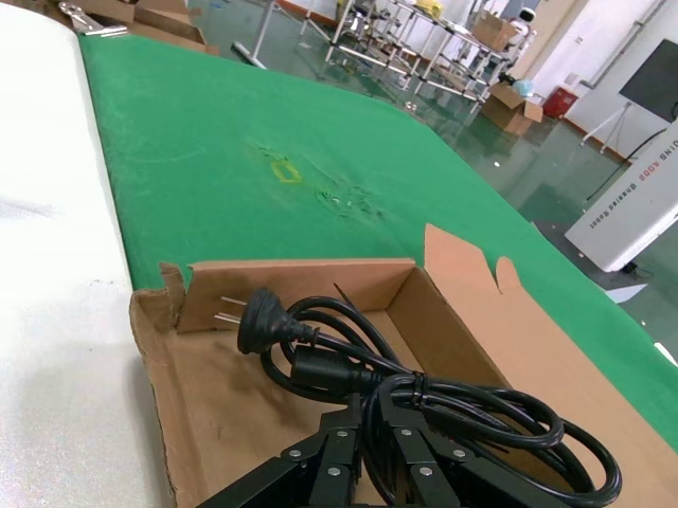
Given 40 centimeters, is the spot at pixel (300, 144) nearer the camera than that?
no
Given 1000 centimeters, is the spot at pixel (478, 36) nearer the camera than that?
yes
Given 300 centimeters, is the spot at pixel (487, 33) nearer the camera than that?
no
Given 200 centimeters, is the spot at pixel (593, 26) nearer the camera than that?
no
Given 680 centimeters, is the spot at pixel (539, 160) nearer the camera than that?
yes
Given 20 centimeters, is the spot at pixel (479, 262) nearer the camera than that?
no
